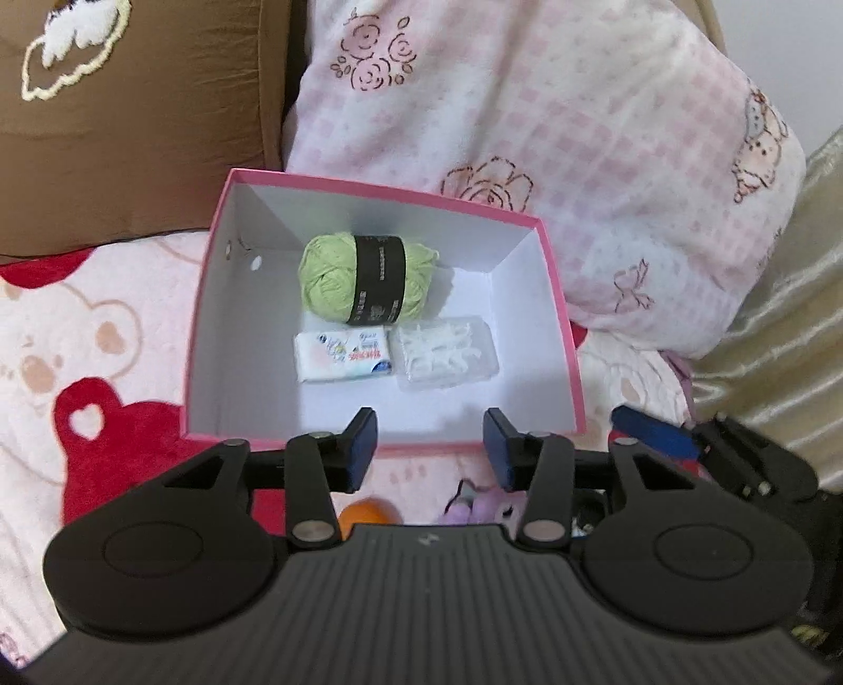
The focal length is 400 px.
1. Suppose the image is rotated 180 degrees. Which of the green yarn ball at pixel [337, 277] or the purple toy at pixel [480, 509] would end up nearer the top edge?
the purple toy
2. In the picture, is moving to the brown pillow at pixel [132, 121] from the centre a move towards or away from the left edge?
towards
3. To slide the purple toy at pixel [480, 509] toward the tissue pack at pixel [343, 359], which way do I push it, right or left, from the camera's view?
left
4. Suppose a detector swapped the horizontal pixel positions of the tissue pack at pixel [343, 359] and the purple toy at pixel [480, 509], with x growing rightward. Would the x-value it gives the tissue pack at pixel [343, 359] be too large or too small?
too large
